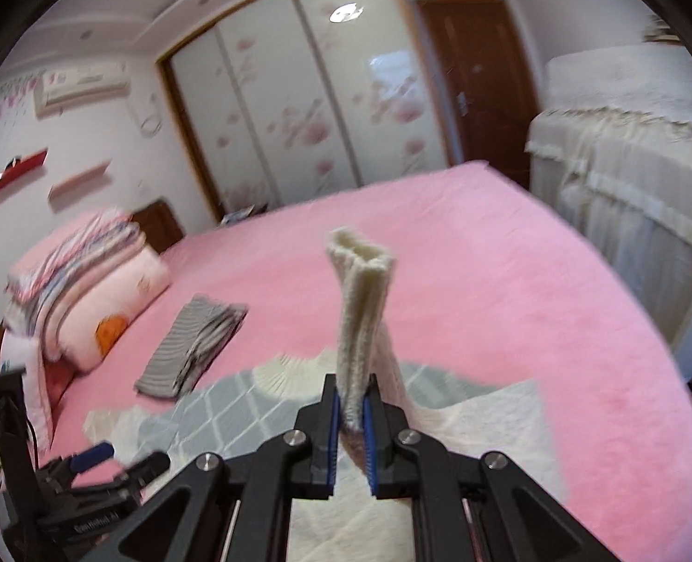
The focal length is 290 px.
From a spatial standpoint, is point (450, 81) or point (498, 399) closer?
point (498, 399)

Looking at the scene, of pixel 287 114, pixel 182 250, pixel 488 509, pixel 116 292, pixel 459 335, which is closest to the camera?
pixel 488 509

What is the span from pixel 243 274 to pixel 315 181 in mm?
1480

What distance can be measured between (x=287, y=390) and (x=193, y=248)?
151.5 cm

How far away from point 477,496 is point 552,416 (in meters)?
0.272

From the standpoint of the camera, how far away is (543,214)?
0.605 m

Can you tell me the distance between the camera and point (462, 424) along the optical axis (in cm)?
25.5

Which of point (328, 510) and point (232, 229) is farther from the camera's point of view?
point (232, 229)

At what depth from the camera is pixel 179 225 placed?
1.839 m

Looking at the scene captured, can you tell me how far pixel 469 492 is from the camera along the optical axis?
57 mm

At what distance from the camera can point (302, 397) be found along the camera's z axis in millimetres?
372

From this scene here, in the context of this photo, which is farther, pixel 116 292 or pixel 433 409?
pixel 116 292

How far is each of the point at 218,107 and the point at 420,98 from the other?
1.611 metres

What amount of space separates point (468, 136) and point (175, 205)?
103.55 inches

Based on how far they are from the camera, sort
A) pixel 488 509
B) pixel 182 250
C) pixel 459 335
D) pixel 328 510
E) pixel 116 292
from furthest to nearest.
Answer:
1. pixel 182 250
2. pixel 116 292
3. pixel 459 335
4. pixel 328 510
5. pixel 488 509

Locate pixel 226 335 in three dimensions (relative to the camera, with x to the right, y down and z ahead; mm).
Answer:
(-265, 116, 578)

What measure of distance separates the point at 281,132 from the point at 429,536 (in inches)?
92.57

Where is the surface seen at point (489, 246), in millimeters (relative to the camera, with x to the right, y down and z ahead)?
(312, -80, 560)

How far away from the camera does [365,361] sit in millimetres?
101

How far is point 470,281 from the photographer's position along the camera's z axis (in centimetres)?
48.3

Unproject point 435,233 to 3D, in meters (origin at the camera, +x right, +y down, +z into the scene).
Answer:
(0.231, -0.126, 0.706)

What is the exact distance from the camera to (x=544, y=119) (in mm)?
1139

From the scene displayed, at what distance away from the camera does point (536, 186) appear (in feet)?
4.750
